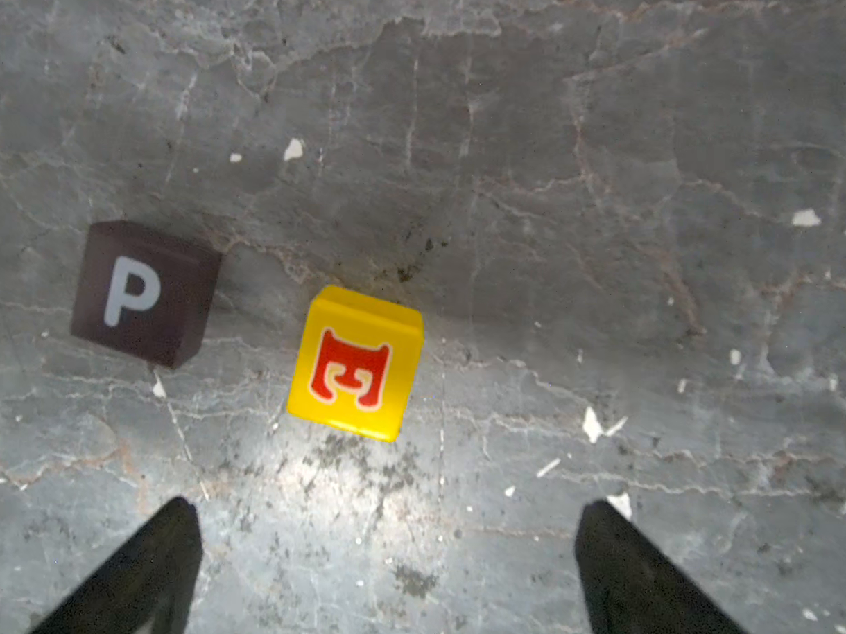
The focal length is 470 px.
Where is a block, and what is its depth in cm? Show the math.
Pixel: (361, 344)
Edges: (300, 347), (414, 378)
Size in pixels = sqrt((414 - 300)^2 + (378 - 347)^2) = 118 px
True size ≈ 2.9 cm
Depth = focal length * true size / size in pixels = 470 * 2.9 / 118 = 11.6 cm
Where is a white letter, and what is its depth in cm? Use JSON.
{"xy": [125, 266], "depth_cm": 12.0}
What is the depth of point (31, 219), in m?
0.14
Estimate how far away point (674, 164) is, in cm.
12.3
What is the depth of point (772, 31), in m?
0.12
